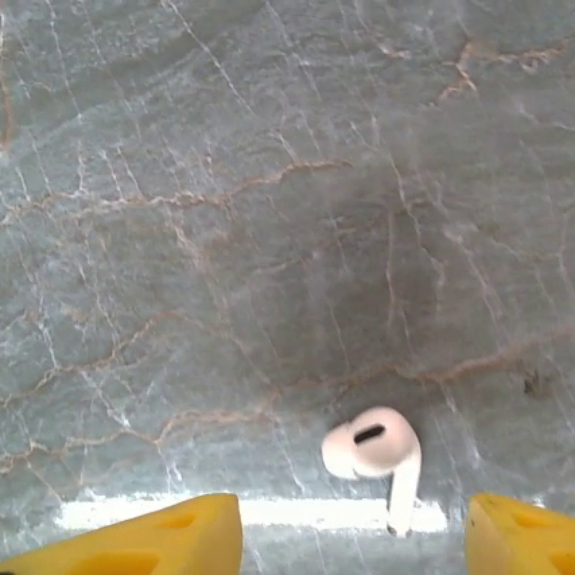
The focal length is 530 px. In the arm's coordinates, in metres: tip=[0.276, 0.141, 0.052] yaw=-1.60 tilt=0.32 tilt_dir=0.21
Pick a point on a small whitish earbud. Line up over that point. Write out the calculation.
Small whitish earbud: pixel (377, 445)
Where the gripper would land: (362, 456)
Gap right in the picture ≈ 0.003 m
Gap up in the picture ≈ 0.002 m
Picture right, in the arm's axes = (cos(yaw), sin(yaw)) = (cos(-1.60), sin(-1.60)) = (-0.029, -1.000)
Picture up, in the arm's axes = (-sin(yaw), cos(yaw)) = (1.000, -0.029)
Move = gap right × picture right + gap up × picture up = 0.003 × (-0.029, -1.000) + 0.002 × (1.000, -0.029) = (0.002, -0.003) m
Goal = tip + move = (0.276, 0.141) + (0.002, -0.003) = (0.278, 0.138) m
Length of the move = √(0.002² + (-0.003)²) = 0.004 m
Lined up to begin with (within 0.02 m)? 0.004 < 0.02, so yes
